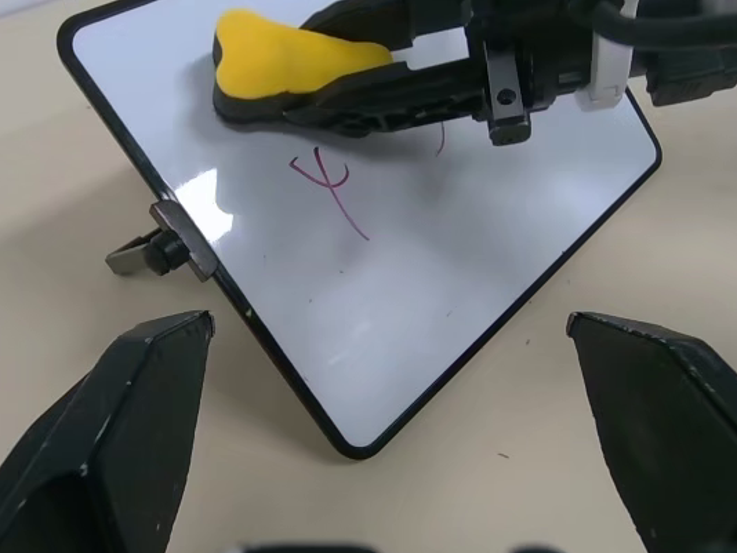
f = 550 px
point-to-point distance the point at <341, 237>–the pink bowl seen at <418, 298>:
not visible
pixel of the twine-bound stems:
no twine-bound stems in this image
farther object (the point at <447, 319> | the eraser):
the point at <447, 319>
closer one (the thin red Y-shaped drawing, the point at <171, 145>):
the point at <171, 145>
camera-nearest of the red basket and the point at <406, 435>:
no red basket in view
